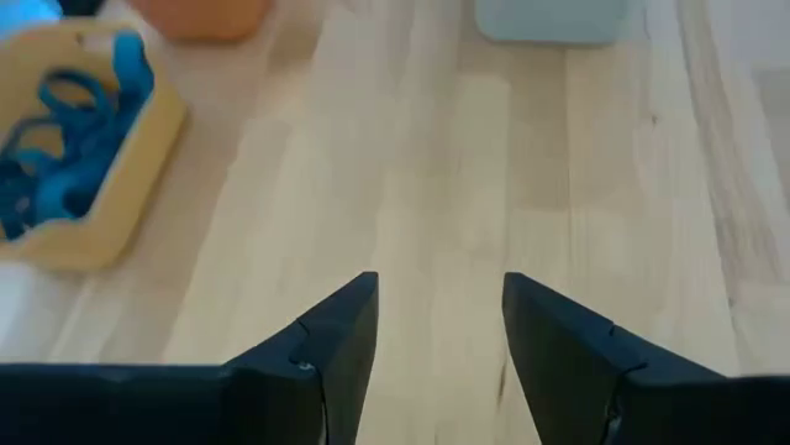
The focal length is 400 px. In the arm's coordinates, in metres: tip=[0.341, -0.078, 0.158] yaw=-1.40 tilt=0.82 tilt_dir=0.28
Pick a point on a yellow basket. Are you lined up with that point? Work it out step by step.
Yellow basket: pixel (67, 245)
Spot straight below the gripper: (446, 373)
Error right in the image ≈ -0.256 m
Error up in the image ≈ 0.081 m
Image right, in the arm's axes = (cos(yaw), sin(yaw)) = (cos(-1.40), sin(-1.40)) = (0.170, -0.985)
Image up, in the arm's axes = (-sin(yaw), cos(yaw)) = (0.985, 0.170)
Move = error right × image right + error up × image up = -0.256 × (0.170, -0.985) + 0.081 × (0.985, 0.170) = (0.036, 0.266) m
Target = tip + move = (0.341, -0.078) + (0.036, 0.266) = (0.377, 0.188) m
Distance to move = √(0.036² + 0.266²) = 0.268 m
Lined up (within 0.02 m)? 0.268 ≥ 0.02, so no
